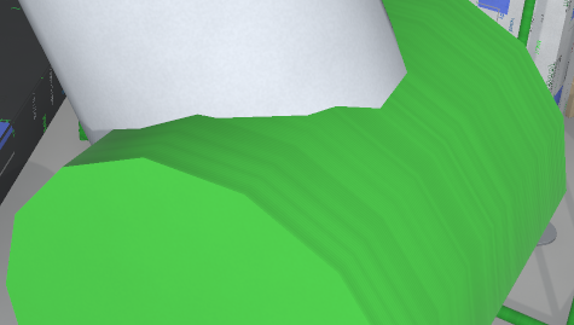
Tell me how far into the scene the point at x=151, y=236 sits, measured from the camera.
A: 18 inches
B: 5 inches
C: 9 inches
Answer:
C
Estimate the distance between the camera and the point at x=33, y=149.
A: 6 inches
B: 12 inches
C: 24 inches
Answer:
C
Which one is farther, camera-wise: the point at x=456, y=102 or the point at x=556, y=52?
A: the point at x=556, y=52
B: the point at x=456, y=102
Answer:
A
